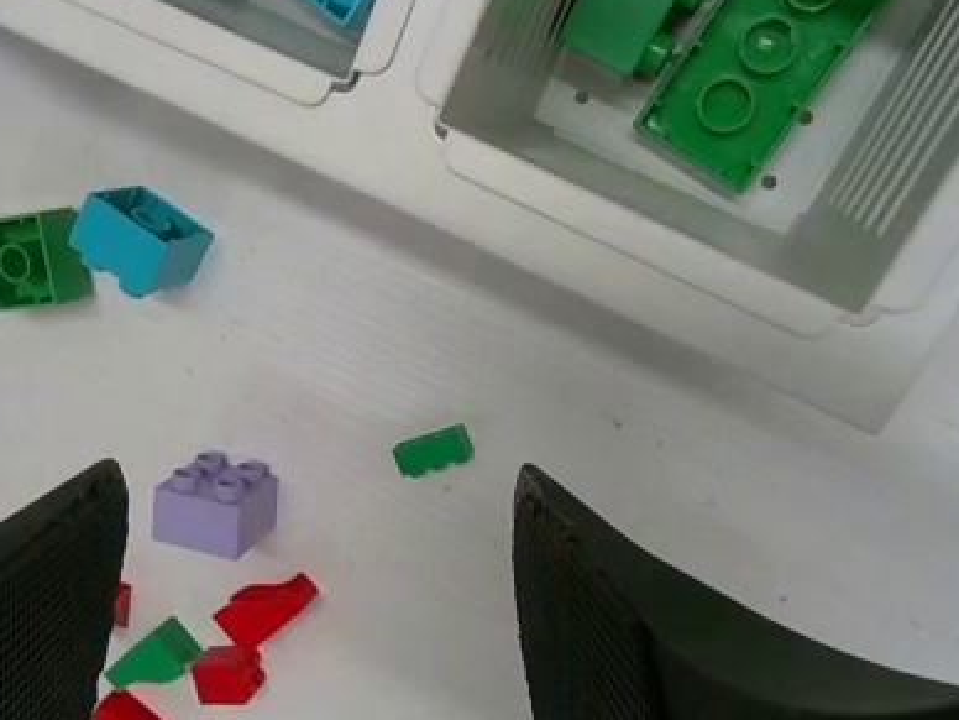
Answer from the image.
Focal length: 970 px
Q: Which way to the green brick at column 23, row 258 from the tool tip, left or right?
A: Confirmed: left.
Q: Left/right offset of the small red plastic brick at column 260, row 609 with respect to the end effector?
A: About 2.8 centimeters to the left, I think.
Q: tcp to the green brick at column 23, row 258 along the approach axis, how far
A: Around 16.2 centimeters forward.
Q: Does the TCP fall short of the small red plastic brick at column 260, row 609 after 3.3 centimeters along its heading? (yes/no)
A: Yes
